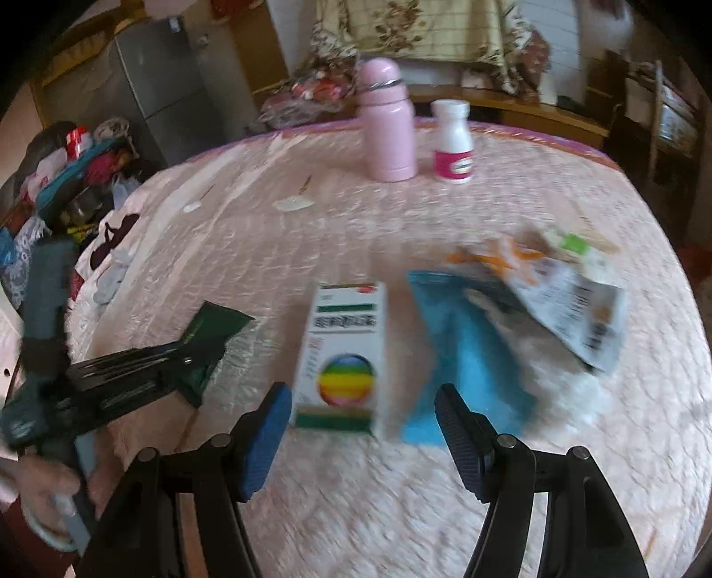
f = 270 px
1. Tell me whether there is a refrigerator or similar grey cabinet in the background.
Yes, a tall grey one stands at the upper left.
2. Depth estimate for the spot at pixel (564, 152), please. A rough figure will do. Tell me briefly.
Maybe 35 cm.
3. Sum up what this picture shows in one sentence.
A wrist or hand-held camera looks past black gripper fingers at a cloth-covered table holding a box, two bottles and some plastic packaging, while another gripper holds a dark green item at the left.
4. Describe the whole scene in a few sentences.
A table with a pale, textured cover fills most of the view, with a boxed product near the middle, crumpled packaging to the right and two bottles towards the back. Black gripper fingers with blue pads reach in from the bottom, and a second gripper holds a dark green object on the left. The room behind is cluttered, with piles of fabric and household items.
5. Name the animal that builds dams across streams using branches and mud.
The beaver
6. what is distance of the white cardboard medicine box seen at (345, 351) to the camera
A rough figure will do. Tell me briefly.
About 16 cm.
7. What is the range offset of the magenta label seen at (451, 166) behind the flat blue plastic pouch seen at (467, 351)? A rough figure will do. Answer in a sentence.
It's 14 cm farther away.
